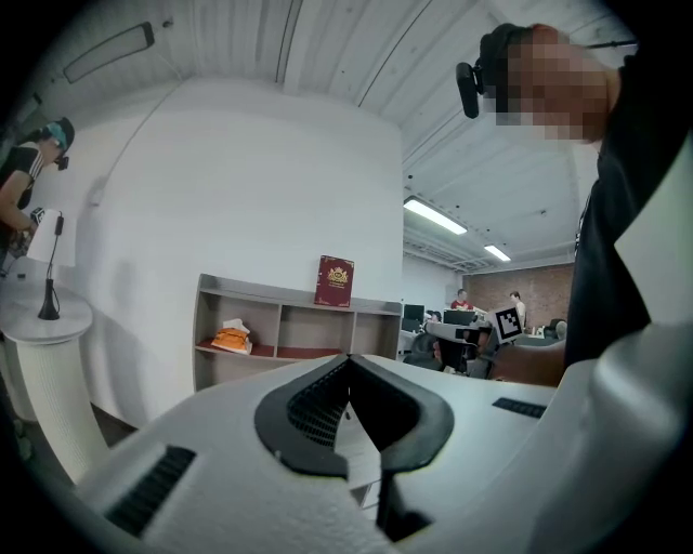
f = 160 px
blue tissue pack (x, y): Blue tissue pack not found.
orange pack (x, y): <232, 338>
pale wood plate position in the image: Pale wood plate not visible.
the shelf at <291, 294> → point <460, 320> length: 250.2 centimeters.
